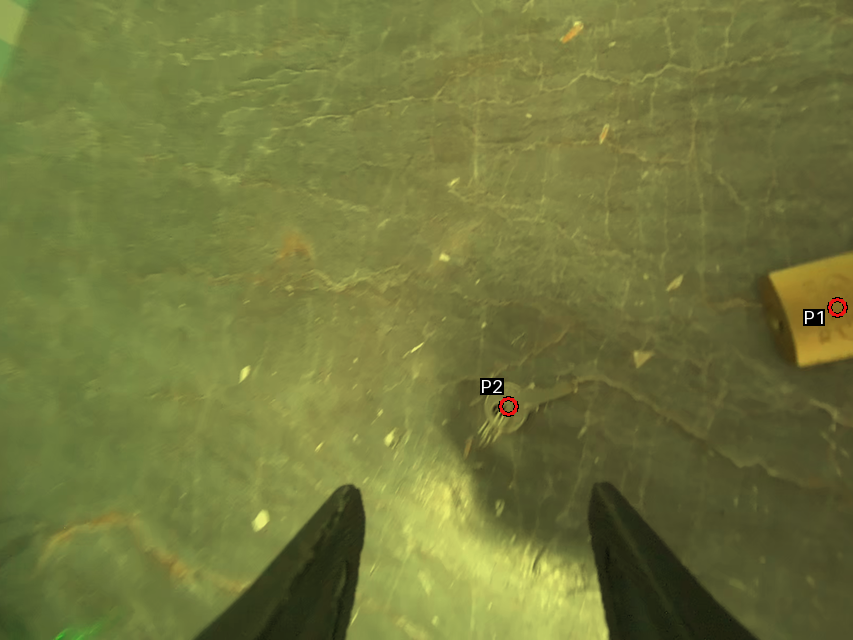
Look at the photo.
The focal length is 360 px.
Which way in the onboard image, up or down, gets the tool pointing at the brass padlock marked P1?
up
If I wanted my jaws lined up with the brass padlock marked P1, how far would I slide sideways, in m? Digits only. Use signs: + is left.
-0.094
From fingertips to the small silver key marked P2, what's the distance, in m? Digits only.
0.038
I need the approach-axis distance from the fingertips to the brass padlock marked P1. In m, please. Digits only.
0.020
